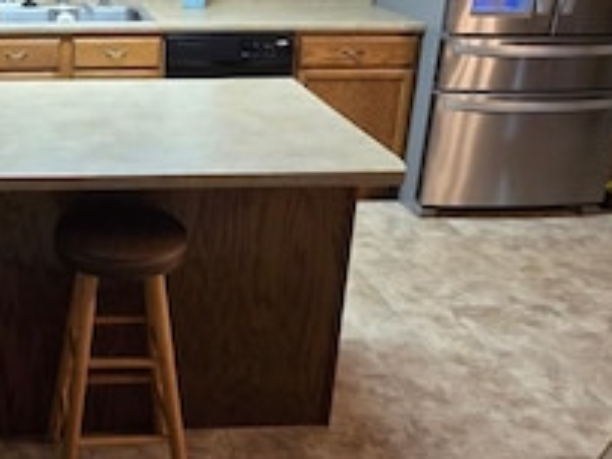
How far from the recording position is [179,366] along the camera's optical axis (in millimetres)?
2109

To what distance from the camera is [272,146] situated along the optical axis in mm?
1851

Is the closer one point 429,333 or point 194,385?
point 194,385

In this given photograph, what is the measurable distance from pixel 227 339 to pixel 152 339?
0.36 m

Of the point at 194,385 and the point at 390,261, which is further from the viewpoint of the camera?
the point at 390,261

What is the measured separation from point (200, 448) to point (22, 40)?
77.0 inches

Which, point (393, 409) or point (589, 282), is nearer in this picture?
point (393, 409)

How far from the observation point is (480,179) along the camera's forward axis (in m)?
3.87

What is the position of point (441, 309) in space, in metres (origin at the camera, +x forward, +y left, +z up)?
(3.09, -0.43, -0.27)

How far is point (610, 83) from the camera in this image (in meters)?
3.89

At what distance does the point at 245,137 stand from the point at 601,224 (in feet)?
8.39

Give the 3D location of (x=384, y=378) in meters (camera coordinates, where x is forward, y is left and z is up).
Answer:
(2.60, -0.20, -0.44)

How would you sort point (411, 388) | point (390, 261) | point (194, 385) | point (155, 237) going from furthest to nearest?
1. point (390, 261)
2. point (411, 388)
3. point (194, 385)
4. point (155, 237)

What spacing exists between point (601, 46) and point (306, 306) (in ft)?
7.38

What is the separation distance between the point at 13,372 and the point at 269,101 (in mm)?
1018

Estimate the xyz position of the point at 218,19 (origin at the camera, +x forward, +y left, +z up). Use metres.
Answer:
(3.56, 0.41, 0.96)

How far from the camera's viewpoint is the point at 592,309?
128 inches

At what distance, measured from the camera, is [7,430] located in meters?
2.02

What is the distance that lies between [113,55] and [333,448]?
6.33 feet

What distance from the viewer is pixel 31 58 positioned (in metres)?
3.20

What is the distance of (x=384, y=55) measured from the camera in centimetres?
376

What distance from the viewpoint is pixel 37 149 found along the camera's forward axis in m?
1.67

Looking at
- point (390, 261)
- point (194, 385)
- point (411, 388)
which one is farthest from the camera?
point (390, 261)
